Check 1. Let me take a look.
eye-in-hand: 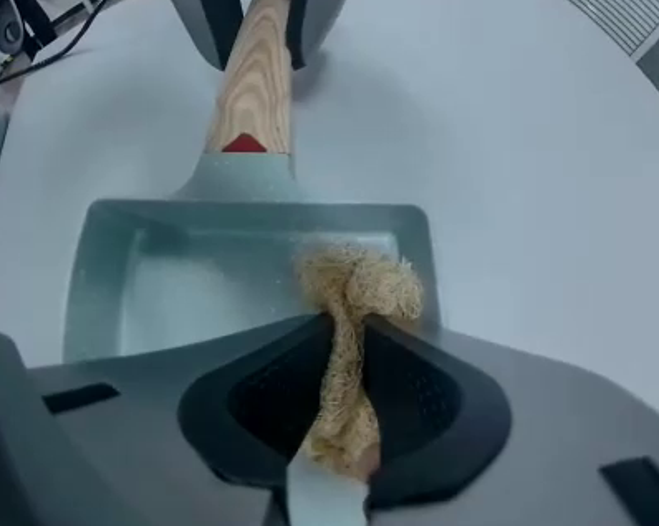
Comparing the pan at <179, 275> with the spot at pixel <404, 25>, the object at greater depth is the spot at pixel <404, 25>.
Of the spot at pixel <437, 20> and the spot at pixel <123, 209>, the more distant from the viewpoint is the spot at pixel <437, 20>.
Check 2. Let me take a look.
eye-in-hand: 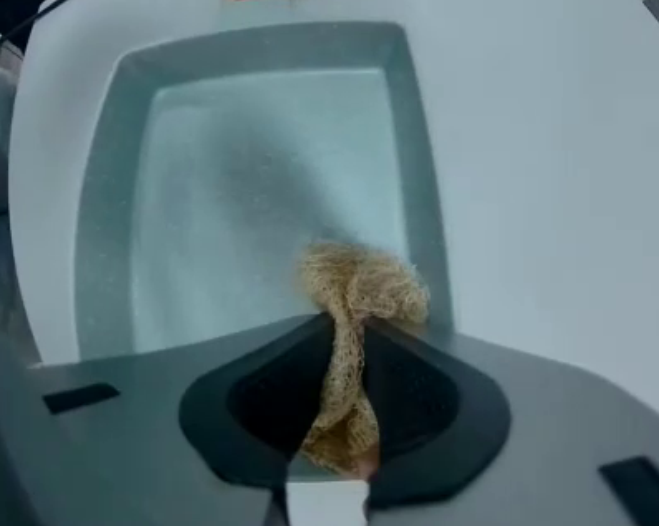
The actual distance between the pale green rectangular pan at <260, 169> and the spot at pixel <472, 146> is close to 4 in.
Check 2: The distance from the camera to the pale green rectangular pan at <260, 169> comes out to 5 in.
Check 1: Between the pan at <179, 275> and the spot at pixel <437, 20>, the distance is 12 in.
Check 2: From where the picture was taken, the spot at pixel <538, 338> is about 4 in away.
